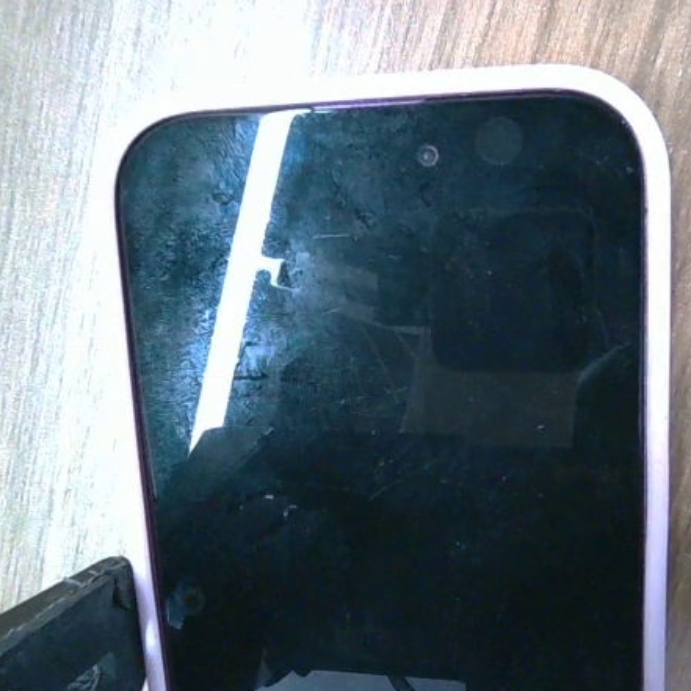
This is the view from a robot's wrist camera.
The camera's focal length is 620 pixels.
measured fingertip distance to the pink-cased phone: 7 centimeters
